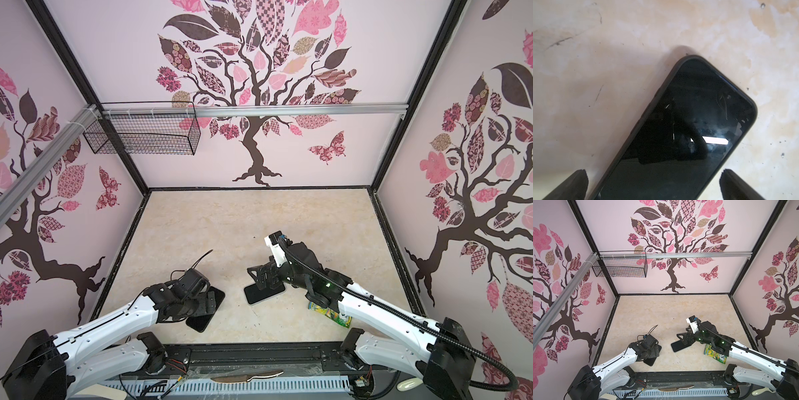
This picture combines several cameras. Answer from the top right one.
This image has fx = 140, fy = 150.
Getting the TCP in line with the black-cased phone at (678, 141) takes 0.8 inches right and 0.5 inches up.
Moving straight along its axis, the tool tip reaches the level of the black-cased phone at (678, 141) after 0.8 inches.
